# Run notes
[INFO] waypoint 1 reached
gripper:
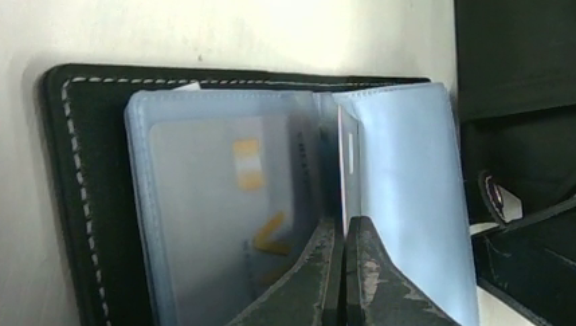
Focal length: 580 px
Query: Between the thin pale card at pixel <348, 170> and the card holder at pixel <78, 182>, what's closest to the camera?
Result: The card holder
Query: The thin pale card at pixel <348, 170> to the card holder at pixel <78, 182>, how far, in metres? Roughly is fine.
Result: 0.08 meters
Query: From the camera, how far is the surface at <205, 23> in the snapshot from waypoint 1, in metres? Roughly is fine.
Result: 0.14 meters
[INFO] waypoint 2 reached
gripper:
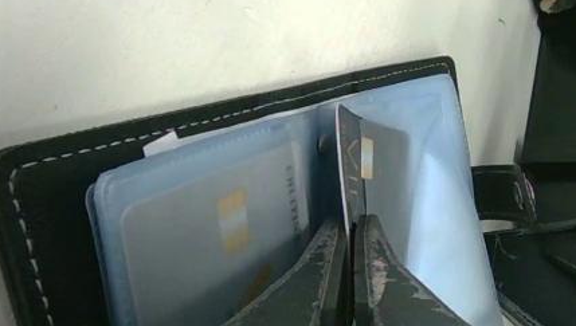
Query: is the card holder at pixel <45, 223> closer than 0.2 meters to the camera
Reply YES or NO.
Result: YES
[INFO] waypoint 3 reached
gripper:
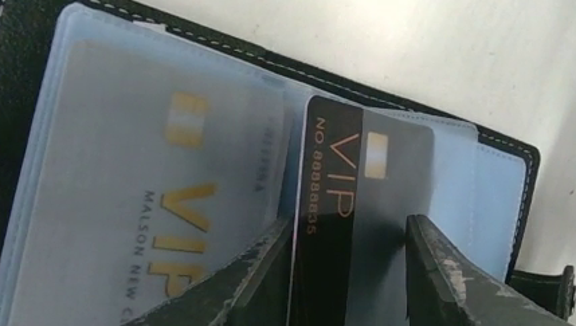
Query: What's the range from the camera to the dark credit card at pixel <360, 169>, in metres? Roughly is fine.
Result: 0.14 meters
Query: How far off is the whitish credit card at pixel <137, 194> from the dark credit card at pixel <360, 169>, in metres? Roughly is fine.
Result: 0.05 meters
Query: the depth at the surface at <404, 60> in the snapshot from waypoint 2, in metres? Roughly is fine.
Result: 0.19 meters
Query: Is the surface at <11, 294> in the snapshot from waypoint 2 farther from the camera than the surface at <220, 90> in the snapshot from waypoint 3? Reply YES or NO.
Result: NO
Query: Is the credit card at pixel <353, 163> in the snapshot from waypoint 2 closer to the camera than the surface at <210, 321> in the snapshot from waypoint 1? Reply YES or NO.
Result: NO
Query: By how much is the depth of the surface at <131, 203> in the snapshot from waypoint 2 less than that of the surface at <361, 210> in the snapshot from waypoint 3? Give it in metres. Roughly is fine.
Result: 0.04 meters
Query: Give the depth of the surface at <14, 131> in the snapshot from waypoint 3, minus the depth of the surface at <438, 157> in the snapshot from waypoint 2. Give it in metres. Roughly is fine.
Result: -0.06 meters
